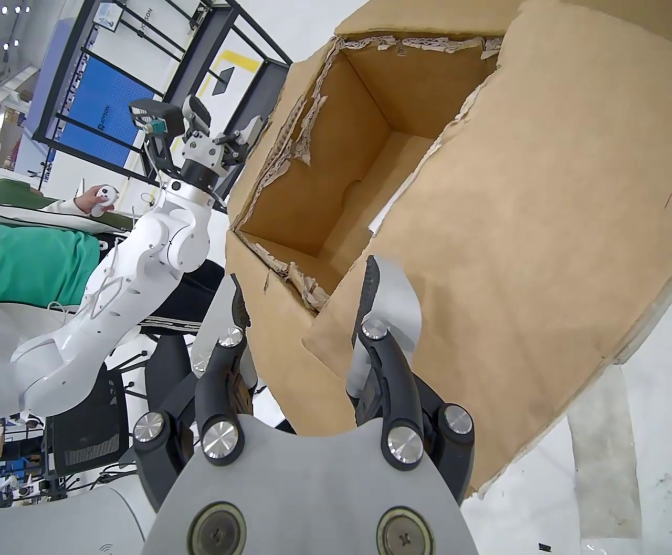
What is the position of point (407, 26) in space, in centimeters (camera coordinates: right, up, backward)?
(6.9, 19.6, -18.6)

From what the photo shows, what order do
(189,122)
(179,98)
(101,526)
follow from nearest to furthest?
(101,526)
(189,122)
(179,98)

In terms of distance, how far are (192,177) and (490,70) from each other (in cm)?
38.3

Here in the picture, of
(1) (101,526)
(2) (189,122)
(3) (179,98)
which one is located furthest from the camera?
(3) (179,98)

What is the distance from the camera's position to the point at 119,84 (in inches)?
92.46

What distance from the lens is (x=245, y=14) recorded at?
0.894 m

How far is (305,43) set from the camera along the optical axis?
1640mm

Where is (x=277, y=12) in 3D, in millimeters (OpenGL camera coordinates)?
(-353, 2133, -1929)

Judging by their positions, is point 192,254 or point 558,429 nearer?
point 558,429

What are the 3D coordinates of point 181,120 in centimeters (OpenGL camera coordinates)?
(-18.3, 19.9, -32.3)

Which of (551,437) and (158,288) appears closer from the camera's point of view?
(551,437)

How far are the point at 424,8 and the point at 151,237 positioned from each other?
1.326ft

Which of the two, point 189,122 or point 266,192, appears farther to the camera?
point 189,122

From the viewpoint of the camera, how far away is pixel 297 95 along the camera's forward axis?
0.266 meters

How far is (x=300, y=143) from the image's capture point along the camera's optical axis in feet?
0.927

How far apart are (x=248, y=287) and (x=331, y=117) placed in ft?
0.704

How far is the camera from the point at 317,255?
1.321ft

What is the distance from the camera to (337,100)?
0.912 ft

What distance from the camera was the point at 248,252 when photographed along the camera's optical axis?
26.5 cm

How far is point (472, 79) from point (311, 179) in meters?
0.192

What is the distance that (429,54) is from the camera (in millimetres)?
191

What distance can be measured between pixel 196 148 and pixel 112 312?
0.901 ft

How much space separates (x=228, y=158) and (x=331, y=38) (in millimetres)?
229
